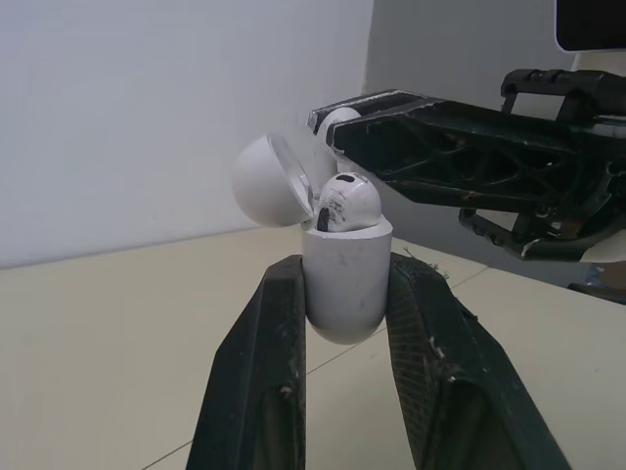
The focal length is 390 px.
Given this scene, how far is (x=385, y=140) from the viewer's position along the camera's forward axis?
0.093 metres

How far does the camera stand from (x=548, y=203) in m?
0.110

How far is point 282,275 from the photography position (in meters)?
0.083

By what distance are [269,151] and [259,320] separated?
0.118 feet

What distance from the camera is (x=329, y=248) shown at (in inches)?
3.15

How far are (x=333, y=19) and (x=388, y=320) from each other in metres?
0.839

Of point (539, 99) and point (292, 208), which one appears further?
point (539, 99)

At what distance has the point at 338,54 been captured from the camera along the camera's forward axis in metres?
0.822

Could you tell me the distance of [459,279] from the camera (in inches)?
24.40

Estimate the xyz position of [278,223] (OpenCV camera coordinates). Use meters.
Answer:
(-0.008, -0.002, 0.088)

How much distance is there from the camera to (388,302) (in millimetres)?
88

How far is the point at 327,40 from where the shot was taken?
791mm

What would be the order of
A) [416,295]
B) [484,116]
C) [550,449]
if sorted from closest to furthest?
1. [550,449]
2. [416,295]
3. [484,116]

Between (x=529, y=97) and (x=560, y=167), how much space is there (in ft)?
0.099

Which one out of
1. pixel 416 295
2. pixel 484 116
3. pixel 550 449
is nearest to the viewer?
pixel 550 449

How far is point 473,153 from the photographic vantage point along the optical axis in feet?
0.313

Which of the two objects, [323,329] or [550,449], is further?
[323,329]

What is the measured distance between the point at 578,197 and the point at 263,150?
9.2 cm

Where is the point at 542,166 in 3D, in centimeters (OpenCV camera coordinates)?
(6.1, -1.8, 10.2)

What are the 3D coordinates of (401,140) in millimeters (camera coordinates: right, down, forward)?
(21, -22, 93)

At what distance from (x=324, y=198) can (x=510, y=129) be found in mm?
54

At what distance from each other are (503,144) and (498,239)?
0.129ft
